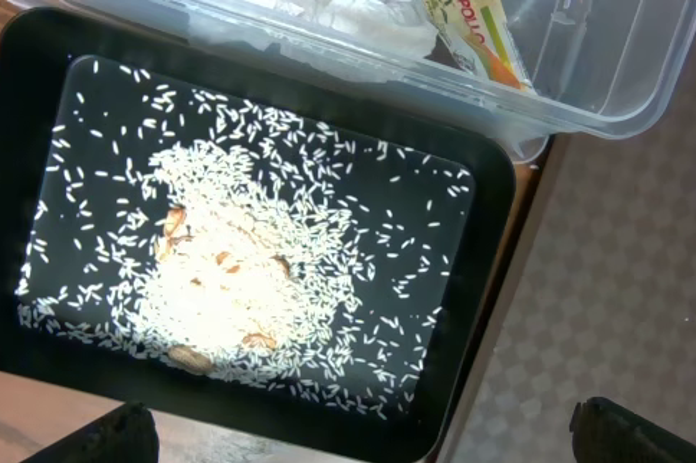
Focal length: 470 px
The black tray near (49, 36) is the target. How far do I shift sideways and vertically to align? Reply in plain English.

Shift 6.4 inches left and 2.8 inches up.

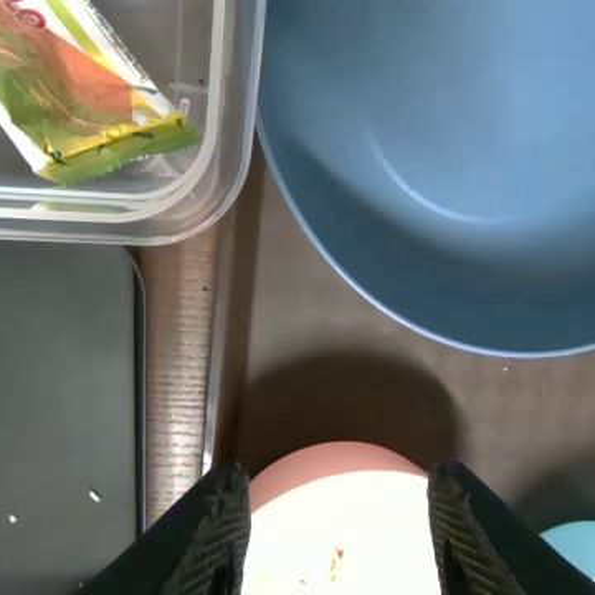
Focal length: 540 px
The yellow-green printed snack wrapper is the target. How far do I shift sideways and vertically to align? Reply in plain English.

Shift 3.5 inches left and 2.6 inches up.

